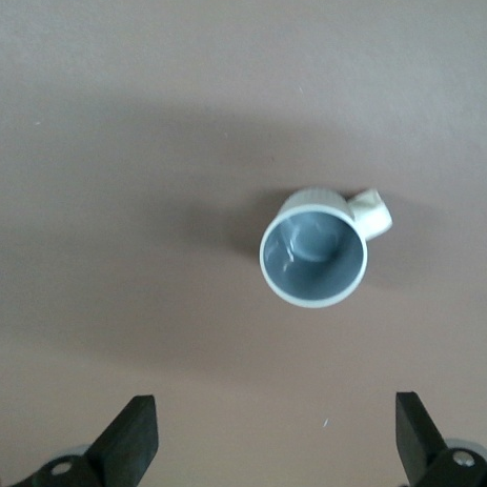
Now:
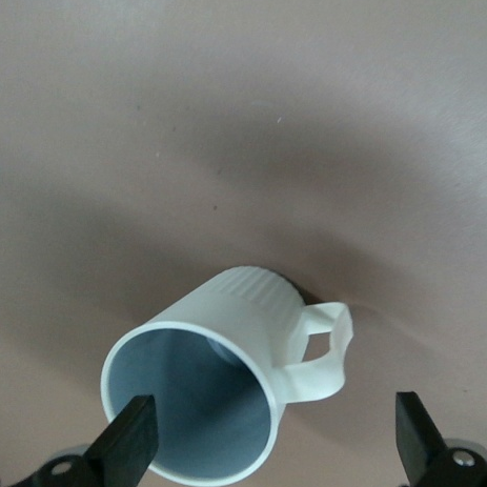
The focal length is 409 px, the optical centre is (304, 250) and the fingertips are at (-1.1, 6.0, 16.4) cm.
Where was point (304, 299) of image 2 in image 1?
[345, 197]
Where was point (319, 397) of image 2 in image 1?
[381, 230]
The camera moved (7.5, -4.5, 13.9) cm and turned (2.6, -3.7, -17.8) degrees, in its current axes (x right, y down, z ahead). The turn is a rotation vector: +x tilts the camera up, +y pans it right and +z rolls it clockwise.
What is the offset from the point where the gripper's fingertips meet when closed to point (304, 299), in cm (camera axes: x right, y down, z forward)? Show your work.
In image 1: (345, 197)
Lens distortion: small
With the camera's turn undone = (345, 197) rotated by (-2.6, 3.7, 17.8) degrees = (383, 234)
Shift in x = 383 - 304 = 79 px
Pixels from centre = 383 - 304 = 79 px
Depth = (focal length * move right - pixels from centre * move ahead) / shift = (409 * 7.5 - 79 * 13.9) / 79 = (3067.5 - 1098.1) / 79 = 1969.4 / 79 = 24.9 cm
Right of the camera = (x - centre x) * depth / focal length = (304 - 304) * 24.9 / 409 = 0.0 cm
Down from the camera = (y - centre y) * depth / focal length = (299 - 250) * 24.9 / 409 = 3.0 cm
From the fingertips = (right, down, depth) - fingertips = (0.0, 3.0, 24.9) - (-1.1, 6.0, 16.4) = (1.1, -3.0, 8.5) cm
Between the fingers? no
